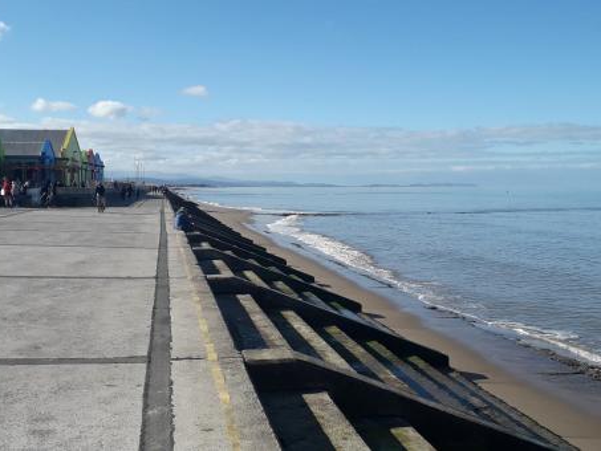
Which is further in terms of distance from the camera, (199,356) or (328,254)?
(328,254)

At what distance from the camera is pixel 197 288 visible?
9.54 meters

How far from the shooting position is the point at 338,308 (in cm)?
1333

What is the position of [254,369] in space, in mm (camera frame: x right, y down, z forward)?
(-426, 1321, 5727)

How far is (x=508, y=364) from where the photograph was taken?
37.4ft

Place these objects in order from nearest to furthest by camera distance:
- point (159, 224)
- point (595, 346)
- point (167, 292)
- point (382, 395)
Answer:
point (382, 395), point (167, 292), point (595, 346), point (159, 224)

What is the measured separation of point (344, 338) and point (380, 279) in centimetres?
1232

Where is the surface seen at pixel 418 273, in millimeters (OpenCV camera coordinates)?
(4379, 1798, 23151)

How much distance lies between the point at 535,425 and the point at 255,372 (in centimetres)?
413

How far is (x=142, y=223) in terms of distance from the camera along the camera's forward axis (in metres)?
24.7

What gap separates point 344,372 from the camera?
19.4 ft

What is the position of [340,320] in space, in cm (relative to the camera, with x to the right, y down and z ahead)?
(63, 151, 994)

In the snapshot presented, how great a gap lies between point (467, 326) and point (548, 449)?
8.01m

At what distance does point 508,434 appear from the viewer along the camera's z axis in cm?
618

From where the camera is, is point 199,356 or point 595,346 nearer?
point 199,356

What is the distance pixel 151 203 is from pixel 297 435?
42727 millimetres

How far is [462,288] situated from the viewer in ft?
65.4

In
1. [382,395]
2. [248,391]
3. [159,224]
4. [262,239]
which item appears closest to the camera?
[248,391]

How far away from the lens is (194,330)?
273 inches

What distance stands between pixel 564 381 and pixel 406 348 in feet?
9.55

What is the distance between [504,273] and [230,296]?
15.9 meters

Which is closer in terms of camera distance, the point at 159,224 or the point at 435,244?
the point at 159,224

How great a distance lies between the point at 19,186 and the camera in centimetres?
3571
